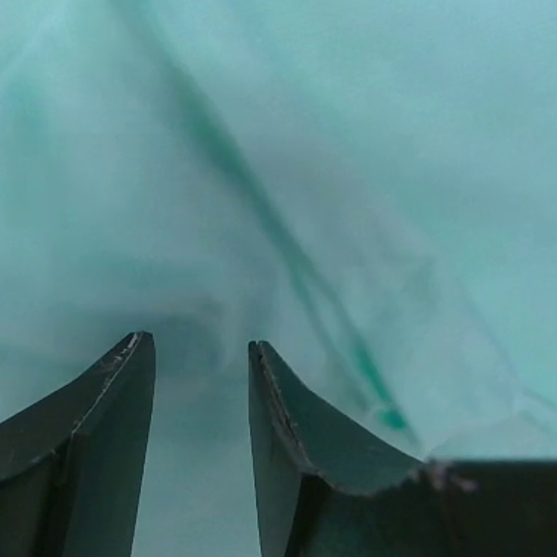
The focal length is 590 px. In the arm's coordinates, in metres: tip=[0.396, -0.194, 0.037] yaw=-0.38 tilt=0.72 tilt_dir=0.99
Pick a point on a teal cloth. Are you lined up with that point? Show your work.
Teal cloth: pixel (393, 150)
Going straight down, the gripper lands at: (190, 332)
Error right in the picture ~ 0.057 m
Error up in the picture ~ 0.051 m
Picture right, in the arm's axes = (cos(yaw), sin(yaw)) = (cos(-0.38), sin(-0.38)) = (0.929, -0.371)
Picture up, in the arm's axes = (-sin(yaw), cos(yaw)) = (0.371, 0.929)
Move = error right * picture right + error up * picture up = 0.057 * (0.929, -0.371) + 0.051 * (0.371, 0.929) = (0.072, 0.026) m
Target = tip + move = (0.396, -0.194) + (0.072, 0.026) = (0.468, -0.168) m
Length of the move = sqrt(0.072**2 + 0.026**2) = 0.077 m
Lined up (within 0.02 m)? 0.077 >= 0.02, so no
